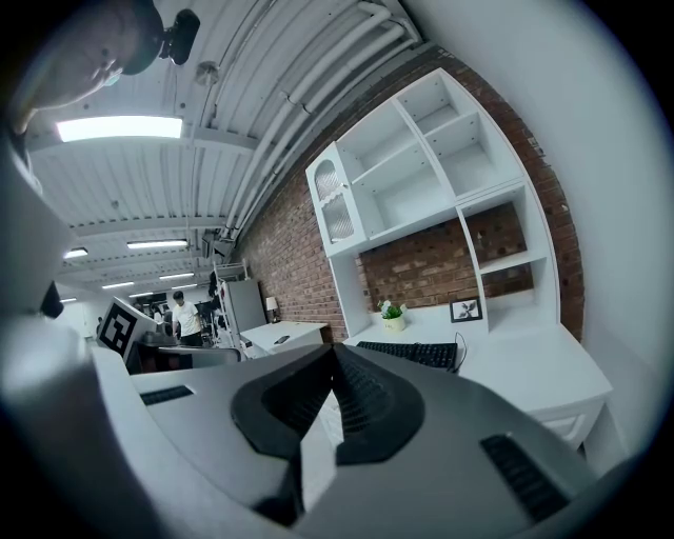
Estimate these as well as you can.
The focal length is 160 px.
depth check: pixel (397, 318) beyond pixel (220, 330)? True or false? false
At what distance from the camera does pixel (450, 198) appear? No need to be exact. 0.5 m
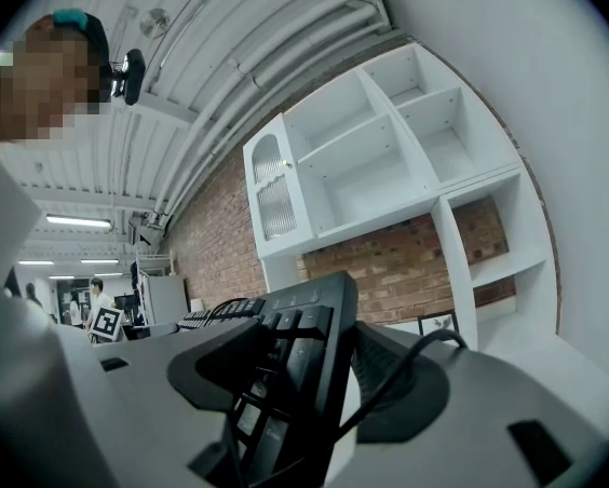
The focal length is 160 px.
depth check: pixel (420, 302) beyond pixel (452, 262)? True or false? true
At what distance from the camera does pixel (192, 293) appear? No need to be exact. 2.0 m
